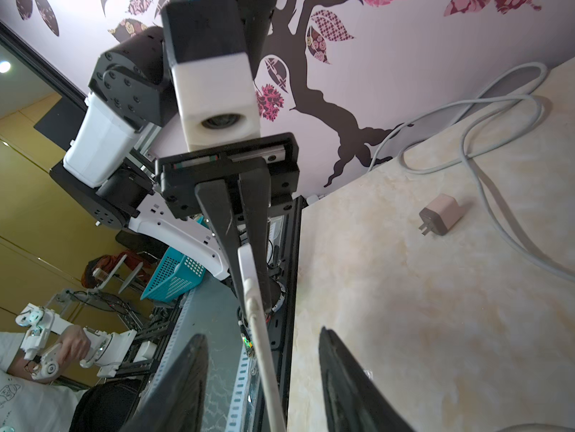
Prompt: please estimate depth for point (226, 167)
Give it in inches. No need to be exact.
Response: 6 in

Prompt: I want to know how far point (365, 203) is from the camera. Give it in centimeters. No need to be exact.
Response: 56 cm

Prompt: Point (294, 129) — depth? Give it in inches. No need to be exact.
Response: 25 in

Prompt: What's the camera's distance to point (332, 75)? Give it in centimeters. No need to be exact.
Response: 53 cm

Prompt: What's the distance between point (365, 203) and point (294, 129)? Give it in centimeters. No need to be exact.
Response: 25 cm

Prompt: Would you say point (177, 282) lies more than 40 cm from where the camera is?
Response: yes

